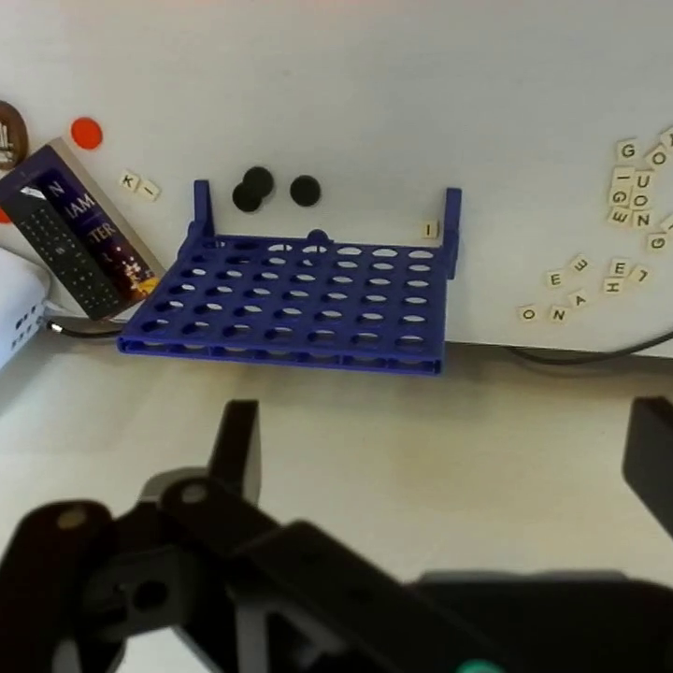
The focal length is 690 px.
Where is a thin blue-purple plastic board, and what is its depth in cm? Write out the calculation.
Location: (299, 302)
Edges: (175, 263), (447, 282)
Span in the image = sqrt((447 - 175)^2 + (282 - 263)^2) = 273 px
Real span ≈ 25.9 cm
Distance = focal length * real span / span in the image = 690 * 25.9 / 273 = 65.5 cm
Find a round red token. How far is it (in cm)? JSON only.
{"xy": [87, 132], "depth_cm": 72.4}
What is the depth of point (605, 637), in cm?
8.6
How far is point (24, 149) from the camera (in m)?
0.74
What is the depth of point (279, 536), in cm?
9.7
